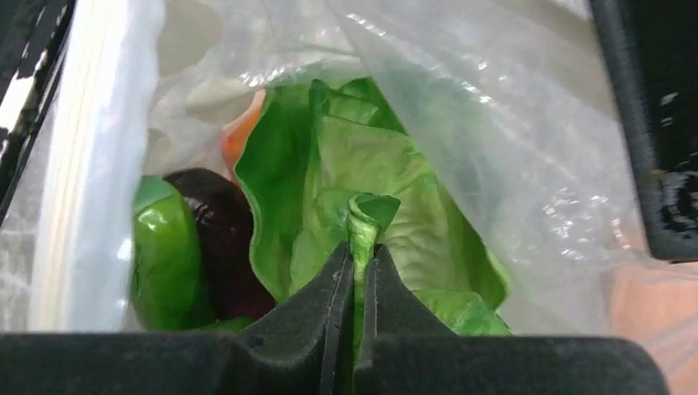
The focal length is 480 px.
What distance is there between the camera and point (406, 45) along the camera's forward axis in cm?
32.7

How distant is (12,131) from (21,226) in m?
0.050

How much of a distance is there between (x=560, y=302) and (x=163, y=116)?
28.6 centimetres

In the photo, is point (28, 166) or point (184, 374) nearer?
point (184, 374)

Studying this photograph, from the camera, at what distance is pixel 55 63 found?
0.891 ft

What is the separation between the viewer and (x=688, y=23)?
0.073 metres

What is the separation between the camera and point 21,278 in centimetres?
25.6

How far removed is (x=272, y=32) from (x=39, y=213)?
16.6 centimetres

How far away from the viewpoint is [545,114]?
345mm

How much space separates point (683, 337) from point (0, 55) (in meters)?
0.475

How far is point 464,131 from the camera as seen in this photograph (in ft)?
1.068

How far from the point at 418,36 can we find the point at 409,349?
12.67 inches

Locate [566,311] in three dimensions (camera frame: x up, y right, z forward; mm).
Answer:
(-81, 154, 328)

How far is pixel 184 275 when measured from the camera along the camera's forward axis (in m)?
0.211

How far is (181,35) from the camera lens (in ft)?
0.952

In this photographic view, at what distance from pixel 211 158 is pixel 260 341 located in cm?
22.4

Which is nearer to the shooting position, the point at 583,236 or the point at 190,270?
the point at 190,270

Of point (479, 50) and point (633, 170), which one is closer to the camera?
point (633, 170)

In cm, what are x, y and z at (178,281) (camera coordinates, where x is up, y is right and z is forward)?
(-3.6, -7.3, 21.0)

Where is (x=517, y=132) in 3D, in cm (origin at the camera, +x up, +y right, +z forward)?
(4.7, 12.2, 33.8)

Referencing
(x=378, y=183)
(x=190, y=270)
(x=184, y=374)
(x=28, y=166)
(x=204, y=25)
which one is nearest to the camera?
(x=184, y=374)

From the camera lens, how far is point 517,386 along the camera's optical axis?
0.100 ft

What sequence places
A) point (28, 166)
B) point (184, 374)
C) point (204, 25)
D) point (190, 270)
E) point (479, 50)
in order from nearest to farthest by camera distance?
point (184, 374) → point (190, 270) → point (28, 166) → point (204, 25) → point (479, 50)
